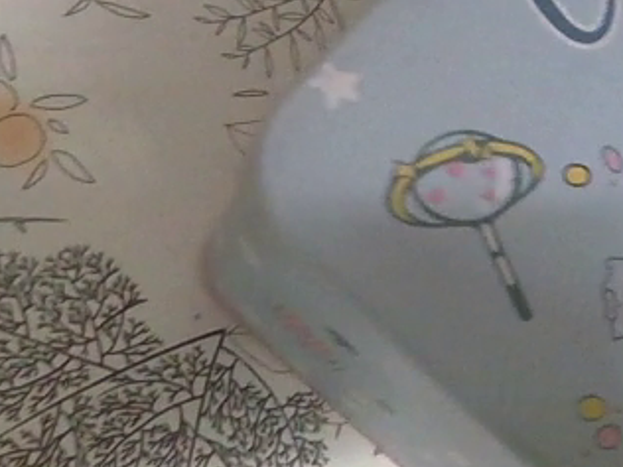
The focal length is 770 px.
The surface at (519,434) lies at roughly 10 centimeters from the camera.
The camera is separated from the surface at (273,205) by 9 centimeters.
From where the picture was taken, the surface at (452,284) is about 10 centimeters away.
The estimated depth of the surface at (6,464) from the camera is 15 centimeters.
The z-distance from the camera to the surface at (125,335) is 16 centimeters.
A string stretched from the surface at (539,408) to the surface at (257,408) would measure 8 centimeters.
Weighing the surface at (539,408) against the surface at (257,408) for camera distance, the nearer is the surface at (539,408).
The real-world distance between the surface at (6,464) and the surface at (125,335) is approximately 3 centimeters.
